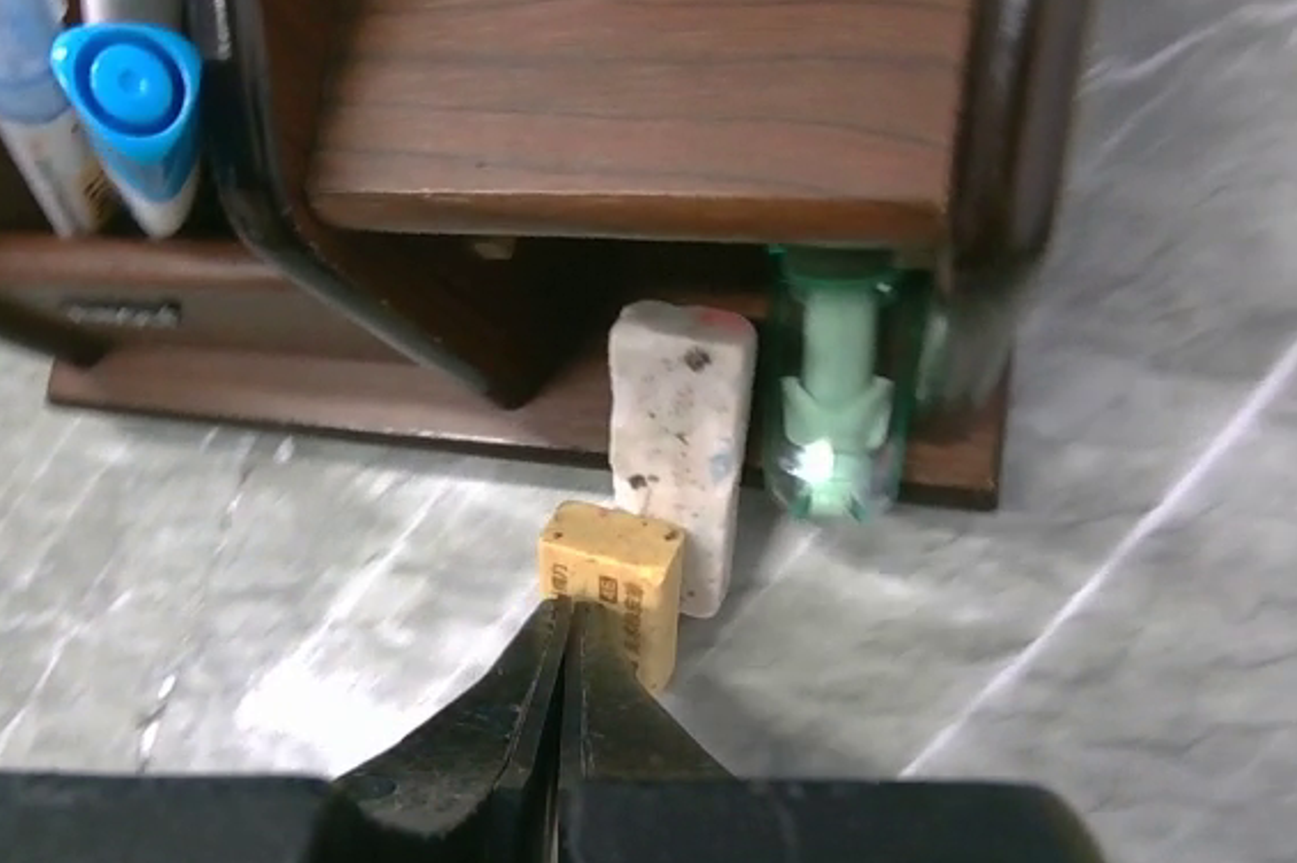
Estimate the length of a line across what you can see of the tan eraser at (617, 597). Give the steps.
Physical size ~ 2.2 cm
Edges: (541, 591), (679, 602)
Size in the image = sqrt((679 - 541)**2 + (602 - 591)**2) = 138 px
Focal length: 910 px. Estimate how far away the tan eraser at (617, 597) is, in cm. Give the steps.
Depth = focal length * physical size / size in the image = 910 * 2.2 / 138 = 14.5 cm
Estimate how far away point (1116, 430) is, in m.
0.153
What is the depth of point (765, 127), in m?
0.080
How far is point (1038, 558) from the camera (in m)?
0.153
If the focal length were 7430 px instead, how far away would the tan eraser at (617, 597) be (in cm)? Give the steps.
Depth = focal length * physical size / size in the image = 7430 * 2.2 / 138 = 118.4 cm
